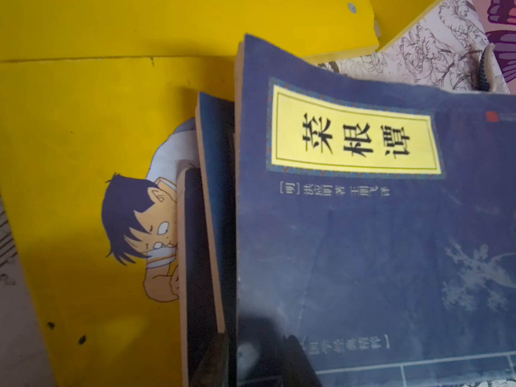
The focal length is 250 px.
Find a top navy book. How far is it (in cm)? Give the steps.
Pixel: (423, 253)
Edge pixels: (429, 87), (431, 385)
Size in the image = √((431 - 429)² + (385 - 87)²) = 298 px
Real size ≈ 13.5 cm
Distance from the camera = focal length × real size / size in the image = 250 × 13.5 / 298 = 11.3 cm
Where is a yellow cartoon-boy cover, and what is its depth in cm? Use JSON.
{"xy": [88, 127], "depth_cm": 10.6}
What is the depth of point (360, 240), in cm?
10.9
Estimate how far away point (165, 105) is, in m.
0.121
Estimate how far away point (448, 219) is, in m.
0.120
